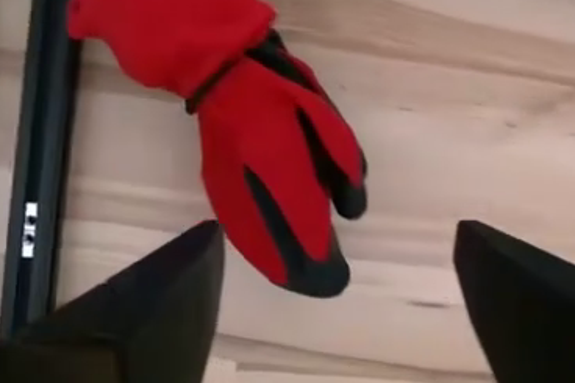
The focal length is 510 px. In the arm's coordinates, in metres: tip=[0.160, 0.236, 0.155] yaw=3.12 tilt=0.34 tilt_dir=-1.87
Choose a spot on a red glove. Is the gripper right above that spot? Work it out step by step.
Red glove: pixel (163, 3)
Where the gripper would land: (300, 201)
Error right in the image ≈ -0.055 m
Error up in the image ≈ 0.082 m
Image right, in the arm's axes = (cos(yaw), sin(yaw)) = (cos(3.12), sin(3.12)) = (-1.000, 0.022)
Image up, in the arm's axes = (-sin(yaw), cos(yaw)) = (-0.022, -1.000)
Move = error right * image right + error up * image up = -0.055 * (-1.000, 0.022) + 0.082 * (-0.022, -1.000) = (0.053, -0.083) m
New position = tip + move = (0.160, 0.236) + (0.053, -0.083) = (0.213, 0.153) m
Length of the move = sqrt(0.053^2 + (-0.083)^2) = 0.098 m
Lined up (within 0.02 m)? 0.098 >= 0.02, so no
